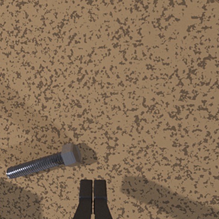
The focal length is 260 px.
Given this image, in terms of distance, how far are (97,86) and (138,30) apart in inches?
1.87

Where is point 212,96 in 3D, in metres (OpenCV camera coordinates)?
(0.067, -0.009, 0.179)

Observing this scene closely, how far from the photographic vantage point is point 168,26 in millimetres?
177

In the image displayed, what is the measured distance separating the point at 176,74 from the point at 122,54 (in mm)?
39

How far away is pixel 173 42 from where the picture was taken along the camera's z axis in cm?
17.8

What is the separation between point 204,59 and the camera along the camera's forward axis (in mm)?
176

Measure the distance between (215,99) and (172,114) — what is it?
0.096ft

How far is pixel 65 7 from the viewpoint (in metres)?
0.188

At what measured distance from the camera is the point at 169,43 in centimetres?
17.9

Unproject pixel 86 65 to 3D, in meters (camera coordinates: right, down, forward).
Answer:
(-0.017, -0.032, 0.191)

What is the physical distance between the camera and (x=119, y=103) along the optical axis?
19.1cm

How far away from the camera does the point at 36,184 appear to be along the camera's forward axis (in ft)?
0.707

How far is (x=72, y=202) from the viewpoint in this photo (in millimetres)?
212

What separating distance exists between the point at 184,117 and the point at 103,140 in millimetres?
60

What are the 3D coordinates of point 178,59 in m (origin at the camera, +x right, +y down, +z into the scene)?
(0.046, -0.033, 0.179)

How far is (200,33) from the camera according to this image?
174mm
